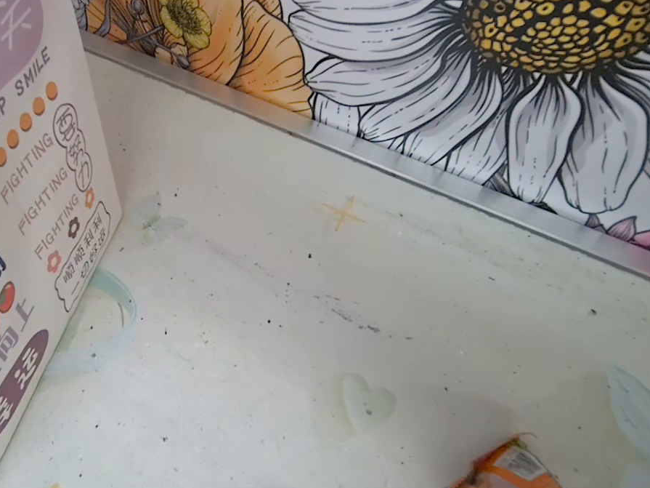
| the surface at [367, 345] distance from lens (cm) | 34.0 |
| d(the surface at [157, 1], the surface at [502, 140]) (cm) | 31.6 |
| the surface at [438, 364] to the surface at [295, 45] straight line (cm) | 25.7 |
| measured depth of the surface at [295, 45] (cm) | 41.5 |
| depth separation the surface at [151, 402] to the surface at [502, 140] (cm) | 12.0 |
